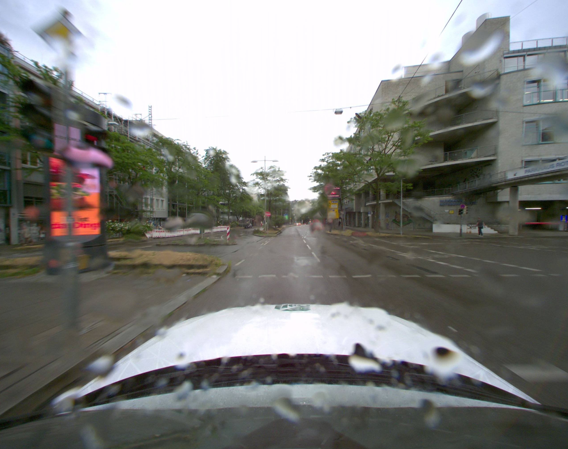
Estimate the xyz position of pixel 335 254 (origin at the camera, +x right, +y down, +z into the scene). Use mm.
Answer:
(2592, 1481, 10753)

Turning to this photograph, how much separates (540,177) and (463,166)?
39.5 feet

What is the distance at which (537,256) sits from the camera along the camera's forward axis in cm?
882

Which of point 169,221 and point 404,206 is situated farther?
point 169,221

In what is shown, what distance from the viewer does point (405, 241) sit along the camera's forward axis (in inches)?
692

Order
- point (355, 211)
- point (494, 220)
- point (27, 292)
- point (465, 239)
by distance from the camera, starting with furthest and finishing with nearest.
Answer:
point (355, 211)
point (494, 220)
point (465, 239)
point (27, 292)

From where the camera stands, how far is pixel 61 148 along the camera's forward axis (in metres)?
2.84

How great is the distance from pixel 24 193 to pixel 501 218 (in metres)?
48.7

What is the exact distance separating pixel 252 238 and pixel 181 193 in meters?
18.5

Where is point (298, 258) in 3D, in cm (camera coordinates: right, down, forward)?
(66, 149, 966)

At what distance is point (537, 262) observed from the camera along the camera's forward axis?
7655 millimetres

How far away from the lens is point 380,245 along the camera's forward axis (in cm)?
1468

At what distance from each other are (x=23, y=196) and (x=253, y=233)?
22.5 metres

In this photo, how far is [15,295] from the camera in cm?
485

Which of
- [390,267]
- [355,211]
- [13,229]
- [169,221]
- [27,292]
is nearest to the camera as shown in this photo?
[27,292]

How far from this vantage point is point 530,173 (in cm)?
1735

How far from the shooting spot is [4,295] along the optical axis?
16.1ft

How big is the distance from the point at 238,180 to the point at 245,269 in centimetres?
5553

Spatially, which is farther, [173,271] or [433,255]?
[433,255]

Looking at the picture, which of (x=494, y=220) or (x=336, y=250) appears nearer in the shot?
(x=336, y=250)

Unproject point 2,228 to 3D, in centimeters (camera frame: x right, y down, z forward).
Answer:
(-2333, 35, 1845)

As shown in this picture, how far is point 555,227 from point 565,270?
3410 centimetres

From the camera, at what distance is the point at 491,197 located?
24.8m
